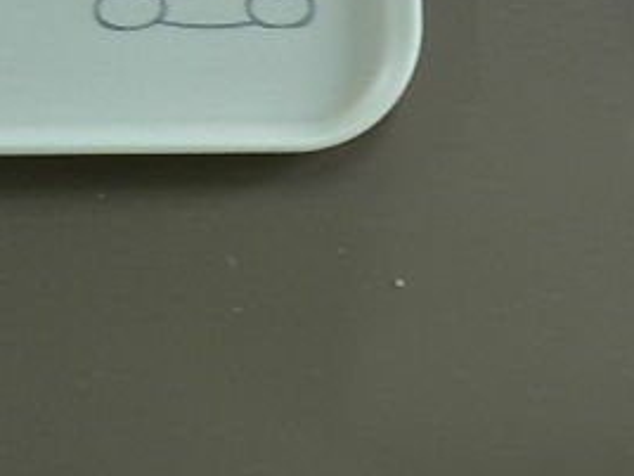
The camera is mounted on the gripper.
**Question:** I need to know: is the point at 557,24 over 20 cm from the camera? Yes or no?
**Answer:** yes

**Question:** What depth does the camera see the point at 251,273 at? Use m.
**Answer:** That's 0.308 m.

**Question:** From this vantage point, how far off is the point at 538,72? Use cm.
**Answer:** About 30.8 cm from the camera.

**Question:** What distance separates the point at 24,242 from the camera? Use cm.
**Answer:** The depth is 31.3 cm.

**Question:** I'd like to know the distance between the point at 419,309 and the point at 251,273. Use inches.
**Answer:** Roughly 1.9 in in a straight line.

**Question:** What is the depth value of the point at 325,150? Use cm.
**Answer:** About 31.0 cm from the camera.

